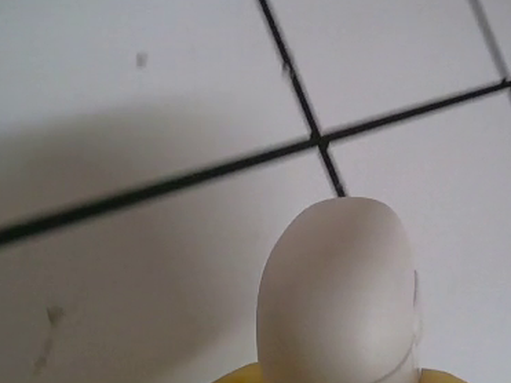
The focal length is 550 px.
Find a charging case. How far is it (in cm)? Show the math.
Pixel: (339, 313)
Edges: (259, 365), (418, 365)
Span in the image = 418 - 259 = 159 px
True span: about 2.1 cm
Distance = focal length * true span / span in the image = 550 * 2.1 / 159 = 7.3 cm
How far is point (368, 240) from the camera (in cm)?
7.4
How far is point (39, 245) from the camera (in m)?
0.110
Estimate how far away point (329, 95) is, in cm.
16.3
